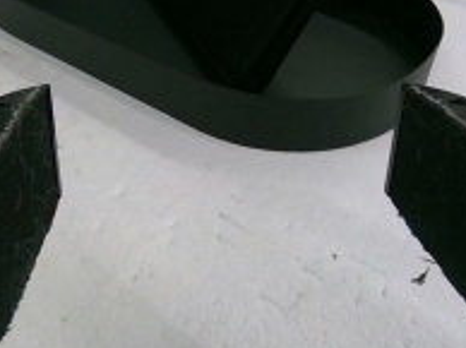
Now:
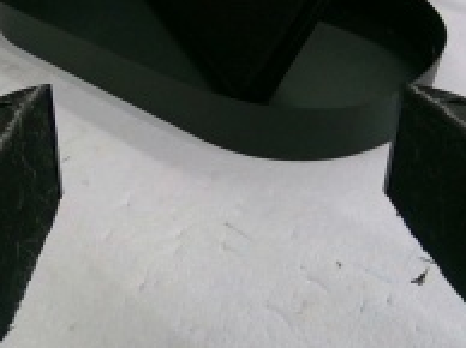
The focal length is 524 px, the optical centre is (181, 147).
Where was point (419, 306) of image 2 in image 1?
[414, 298]
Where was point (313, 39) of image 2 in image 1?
[308, 29]
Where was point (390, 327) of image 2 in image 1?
[385, 320]
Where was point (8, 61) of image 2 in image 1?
out of view
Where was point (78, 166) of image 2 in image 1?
[69, 155]
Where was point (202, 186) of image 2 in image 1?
[197, 176]
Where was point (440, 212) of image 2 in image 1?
on the gripper
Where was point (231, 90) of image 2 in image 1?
[226, 79]
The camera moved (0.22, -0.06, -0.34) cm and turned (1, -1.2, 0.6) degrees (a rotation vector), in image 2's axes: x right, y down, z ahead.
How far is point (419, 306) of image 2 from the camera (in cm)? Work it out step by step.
Same point in image 1: (414, 298)
Lens distortion: small
Without the rotation = (414, 298) rotated by (-1, 1.2, -0.6) degrees = (430, 307)
Shift in x = 430 - 419 = 11 px
Pixels from centre = 430 - 181 = 249 px
Depth = (focal length * move right - pixels from centre * move ahead) / shift = (524 * 0.22 - 249 * (-0.34)) / 11 = (115.28 - (-84.66)) / 11 = 199.94 / 11 = 18.2 cm
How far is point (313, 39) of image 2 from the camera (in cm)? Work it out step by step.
Same point in image 1: (308, 29)
Lens distortion: small
Without the rotation = (308, 29) rotated by (-1, 1.2, -0.6) degrees = (318, 37)
Shift in x = 318 - 313 = 5 px, too small to triangulate
Estimated depth ~ 31.7 cm
